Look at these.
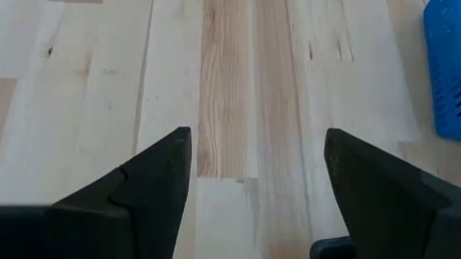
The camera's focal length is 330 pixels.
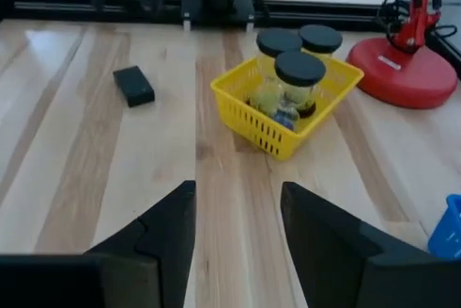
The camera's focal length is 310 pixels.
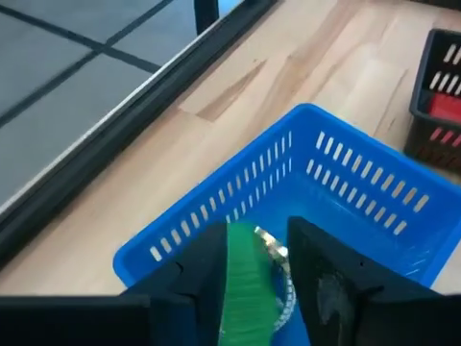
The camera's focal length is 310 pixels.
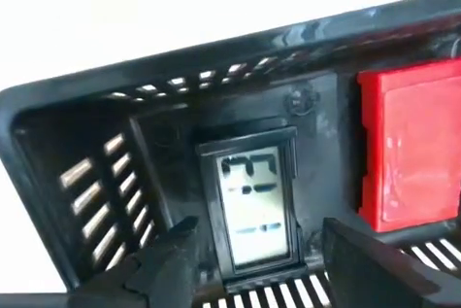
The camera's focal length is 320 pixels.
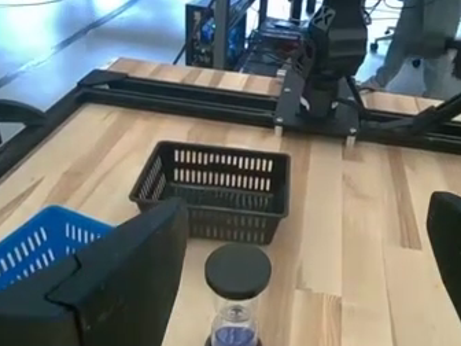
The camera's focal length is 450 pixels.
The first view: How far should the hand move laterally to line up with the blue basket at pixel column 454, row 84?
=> right: 15.1 cm
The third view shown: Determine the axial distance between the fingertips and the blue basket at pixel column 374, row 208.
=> 8.6 cm
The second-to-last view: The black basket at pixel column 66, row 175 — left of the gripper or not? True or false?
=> true
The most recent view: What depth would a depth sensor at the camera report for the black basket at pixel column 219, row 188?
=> 52.7 cm
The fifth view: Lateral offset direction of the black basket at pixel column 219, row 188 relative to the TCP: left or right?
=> left
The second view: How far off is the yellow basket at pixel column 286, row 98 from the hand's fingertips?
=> 22.3 cm
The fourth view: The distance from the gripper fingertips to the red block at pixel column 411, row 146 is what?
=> 6.2 cm
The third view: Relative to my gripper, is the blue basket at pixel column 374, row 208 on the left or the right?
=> right
